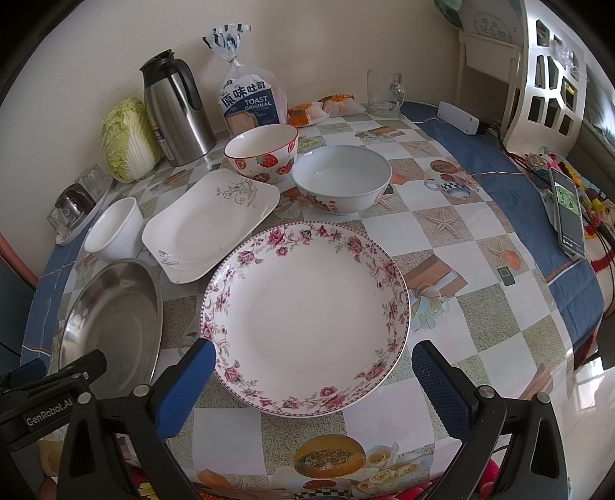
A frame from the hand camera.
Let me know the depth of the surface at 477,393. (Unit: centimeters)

5.9cm.

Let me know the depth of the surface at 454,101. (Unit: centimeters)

48.8cm.

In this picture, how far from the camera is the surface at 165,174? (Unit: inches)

16.9in.

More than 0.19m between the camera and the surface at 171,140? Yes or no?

Yes.

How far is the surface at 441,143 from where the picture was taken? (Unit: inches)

14.2in.

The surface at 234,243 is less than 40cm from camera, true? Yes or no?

Yes.

